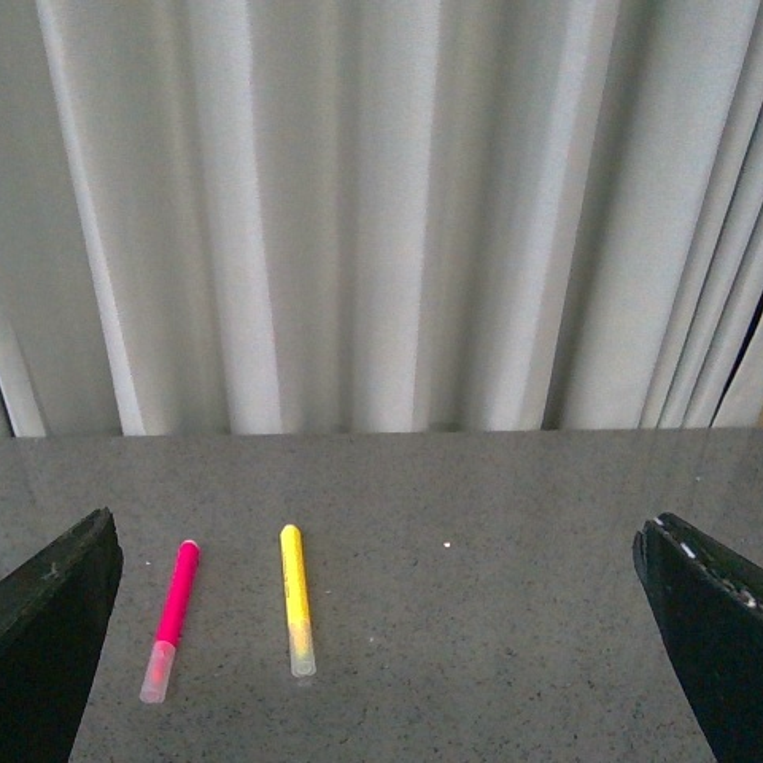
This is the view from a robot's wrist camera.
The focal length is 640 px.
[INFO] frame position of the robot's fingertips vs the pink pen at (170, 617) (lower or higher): Higher.
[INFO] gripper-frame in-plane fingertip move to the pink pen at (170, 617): 11.0 centimetres left and 28.7 centimetres down.
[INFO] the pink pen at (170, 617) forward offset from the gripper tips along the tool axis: 22.4 centimetres.
